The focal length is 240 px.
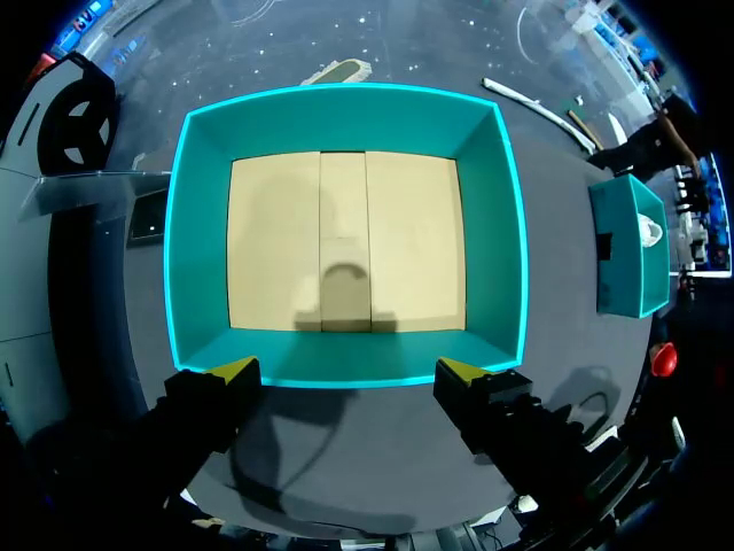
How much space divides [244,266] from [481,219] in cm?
33.3

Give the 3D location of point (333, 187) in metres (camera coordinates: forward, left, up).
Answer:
(0.329, 0.034, 0.121)

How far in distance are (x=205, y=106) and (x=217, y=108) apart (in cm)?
24.6

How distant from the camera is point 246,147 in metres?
0.292

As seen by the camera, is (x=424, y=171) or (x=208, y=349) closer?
(x=208, y=349)

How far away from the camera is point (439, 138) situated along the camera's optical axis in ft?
0.933

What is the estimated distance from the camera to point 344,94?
0.207m

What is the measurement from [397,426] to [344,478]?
16.4cm

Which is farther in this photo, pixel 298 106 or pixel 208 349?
pixel 208 349

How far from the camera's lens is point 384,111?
0.778 feet

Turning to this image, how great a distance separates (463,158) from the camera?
0.306 meters

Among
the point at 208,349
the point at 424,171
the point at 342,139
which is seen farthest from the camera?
the point at 424,171

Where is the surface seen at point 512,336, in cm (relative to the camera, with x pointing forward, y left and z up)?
(21.8, -16.8, -6.9)

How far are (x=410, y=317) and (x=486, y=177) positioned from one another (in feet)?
0.708

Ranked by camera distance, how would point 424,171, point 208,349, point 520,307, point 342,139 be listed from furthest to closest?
point 424,171 → point 342,139 → point 208,349 → point 520,307

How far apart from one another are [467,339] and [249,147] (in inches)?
15.93

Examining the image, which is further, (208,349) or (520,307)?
(208,349)

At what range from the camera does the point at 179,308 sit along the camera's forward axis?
21.1cm

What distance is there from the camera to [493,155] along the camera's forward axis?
228mm

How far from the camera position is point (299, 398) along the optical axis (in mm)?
339

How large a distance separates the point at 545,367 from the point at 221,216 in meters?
0.637

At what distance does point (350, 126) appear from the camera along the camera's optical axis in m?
0.268

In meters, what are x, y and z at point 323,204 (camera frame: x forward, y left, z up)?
(0.329, 0.046, 0.096)
